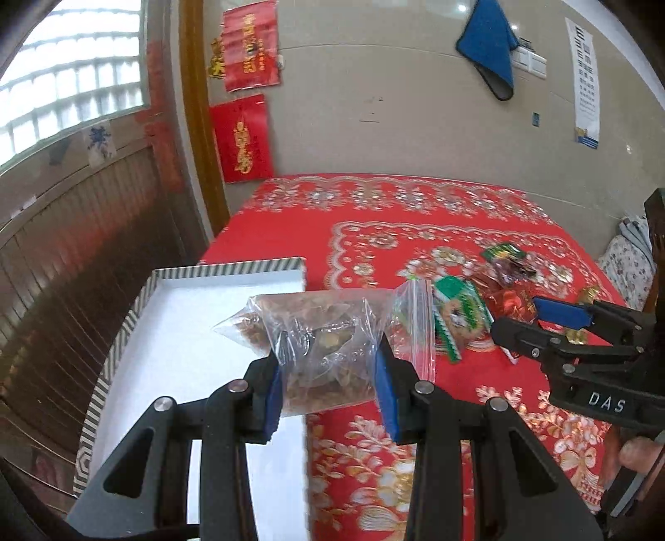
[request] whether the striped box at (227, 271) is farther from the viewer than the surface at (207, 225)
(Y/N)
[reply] N.
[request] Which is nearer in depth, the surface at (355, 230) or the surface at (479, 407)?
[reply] The surface at (479, 407).
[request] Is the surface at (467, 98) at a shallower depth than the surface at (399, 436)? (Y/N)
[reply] N.
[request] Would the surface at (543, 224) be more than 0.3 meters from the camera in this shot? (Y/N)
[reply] Y.
